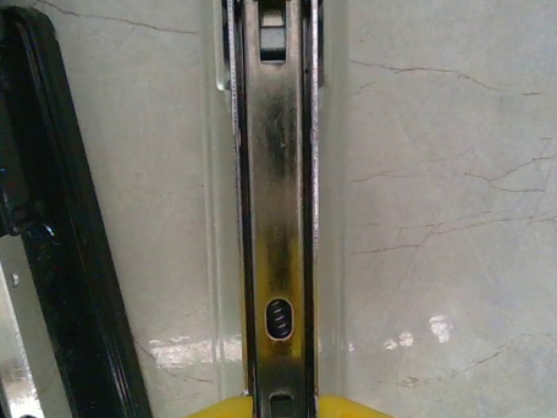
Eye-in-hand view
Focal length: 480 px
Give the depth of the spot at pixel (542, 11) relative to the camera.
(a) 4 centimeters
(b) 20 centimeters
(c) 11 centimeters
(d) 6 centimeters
c
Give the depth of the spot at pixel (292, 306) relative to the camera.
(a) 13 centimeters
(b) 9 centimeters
b
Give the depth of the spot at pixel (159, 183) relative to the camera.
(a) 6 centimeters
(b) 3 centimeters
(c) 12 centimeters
c
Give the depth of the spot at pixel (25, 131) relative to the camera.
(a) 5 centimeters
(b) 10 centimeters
b
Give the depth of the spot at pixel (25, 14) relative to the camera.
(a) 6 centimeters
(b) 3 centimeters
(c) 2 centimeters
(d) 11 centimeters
d
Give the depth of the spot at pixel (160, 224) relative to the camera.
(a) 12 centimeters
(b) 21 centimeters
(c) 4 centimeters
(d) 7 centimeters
a
